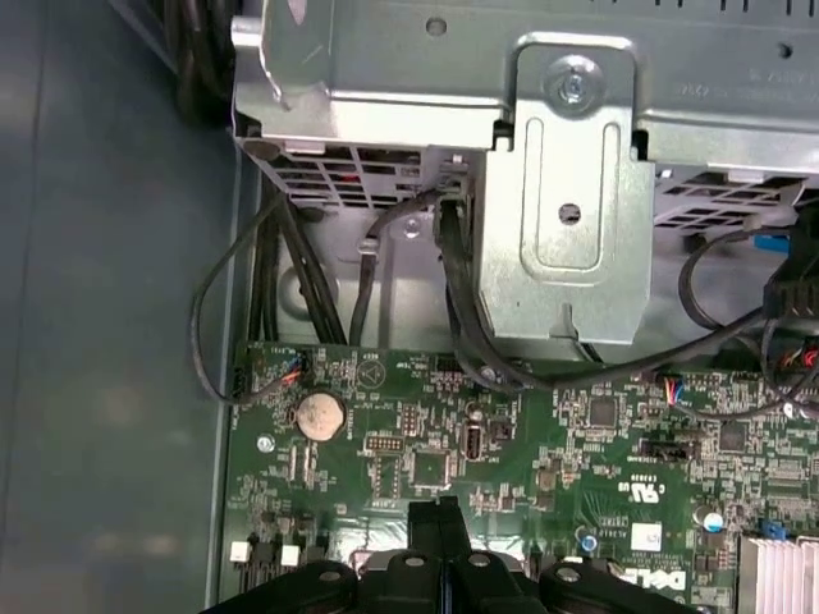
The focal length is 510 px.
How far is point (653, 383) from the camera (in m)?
0.220
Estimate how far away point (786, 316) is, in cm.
17.1
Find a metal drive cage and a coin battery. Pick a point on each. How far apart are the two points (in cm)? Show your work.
Metal drive cage: pixel (563, 168), depth ≈ 14.2 cm
Coin battery: pixel (318, 412), depth ≈ 21.6 cm
Difference across the image ≈ 11.7 cm
Depth difference = 21.6 - 14.2 = 7.4 cm
Total distance = √(difference across the image² + depth difference²) = √(11.7² + 7.4²) = 13.8 cm
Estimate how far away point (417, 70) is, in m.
0.143
